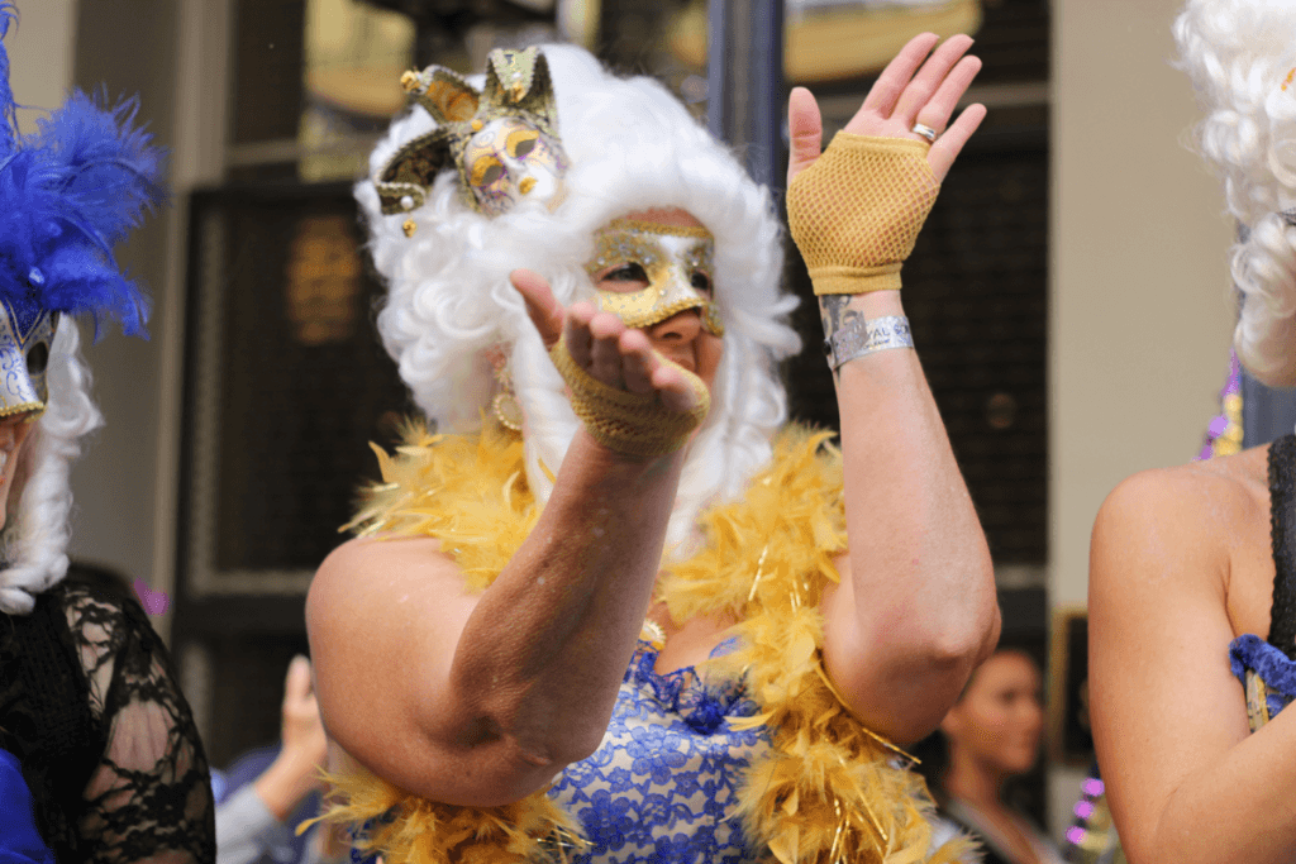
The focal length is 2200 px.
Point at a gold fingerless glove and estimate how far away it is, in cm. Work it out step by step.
Pixel: (630, 411)
Endpoints: (553, 364), (691, 433)
Apparent span = √((691 − 553)² + (433 − 364)²) = 154 px
Real span ≈ 7.9 cm
Depth = focal length × real span ÷ apparent span = 2200 × 7.9 ÷ 154 = 112.9 cm
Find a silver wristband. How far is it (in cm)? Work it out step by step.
Pixel: (867, 338)
Endpoints: (823, 352), (908, 327)
Apparent span = √((908 − 823)² + (352 − 327)²) = 89 px
Real span ≈ 5.5 cm
Depth = focal length × real span ÷ apparent span = 2200 × 5.5 ÷ 89 = 136.0 cm
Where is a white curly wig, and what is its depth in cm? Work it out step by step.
Pixel: (558, 244)
Endpoints: (365, 213), (796, 337)
Apparent span = √((796 − 365)² + (337 − 213)²) = 448 px
Real span ≈ 32.7 cm
Depth = focal length × real span ÷ apparent span = 2200 × 32.7 ÷ 448 = 160.6 cm
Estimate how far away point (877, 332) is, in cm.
137.9
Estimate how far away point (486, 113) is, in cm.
161.8
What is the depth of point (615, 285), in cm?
152.9
